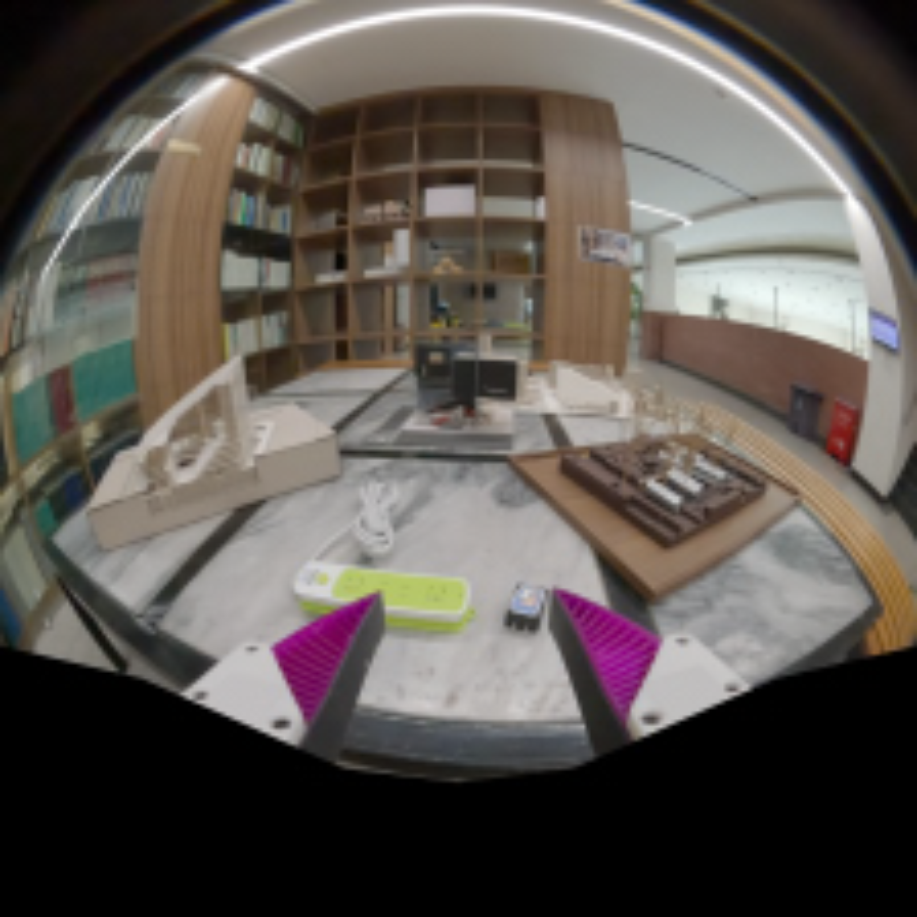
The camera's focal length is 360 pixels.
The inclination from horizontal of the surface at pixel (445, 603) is 3 degrees.
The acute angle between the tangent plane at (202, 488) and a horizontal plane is 87 degrees.
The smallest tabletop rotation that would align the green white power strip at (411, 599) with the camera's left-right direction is 4 degrees.
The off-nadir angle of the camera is 66 degrees.
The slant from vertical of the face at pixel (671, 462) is 86 degrees.
